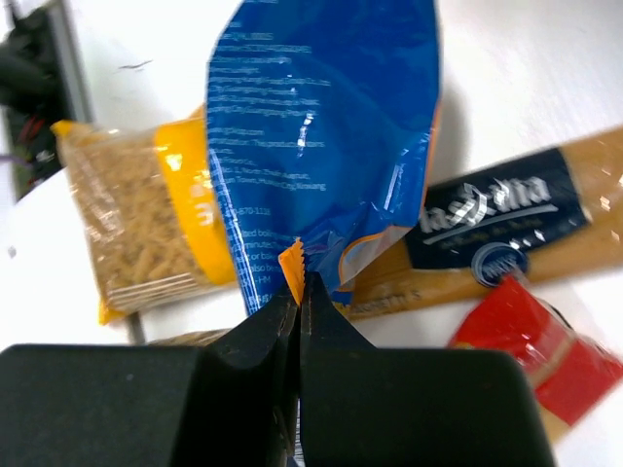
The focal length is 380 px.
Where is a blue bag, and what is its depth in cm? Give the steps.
Pixel: (323, 87)
Edges: (209, 156), (428, 156)
Apparent span = 428 - 209 = 219 px
Real span ≈ 9.1 cm
Depth = focal length · real span / apparent span = 380 · 9.1 / 219 = 15.8 cm
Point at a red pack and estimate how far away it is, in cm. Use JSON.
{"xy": [571, 372], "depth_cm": 21.2}
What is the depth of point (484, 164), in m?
0.261
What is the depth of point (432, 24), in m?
0.159
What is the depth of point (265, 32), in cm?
15.4
